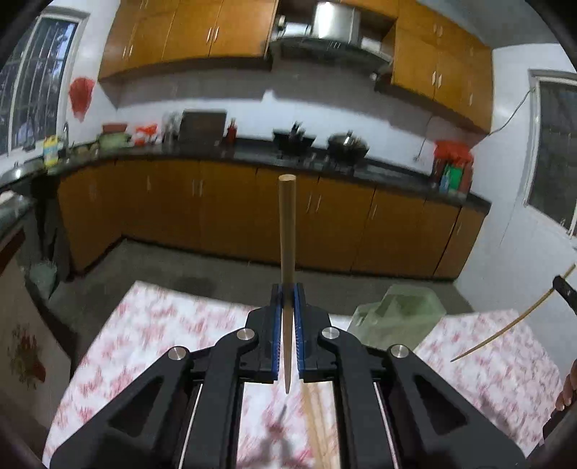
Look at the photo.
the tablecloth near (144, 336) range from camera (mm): 295
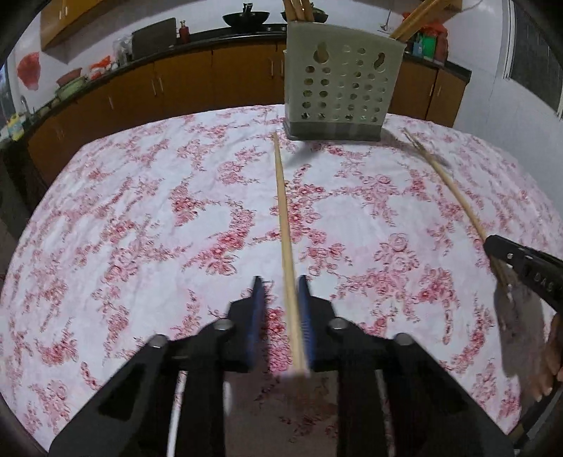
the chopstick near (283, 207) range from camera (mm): 171
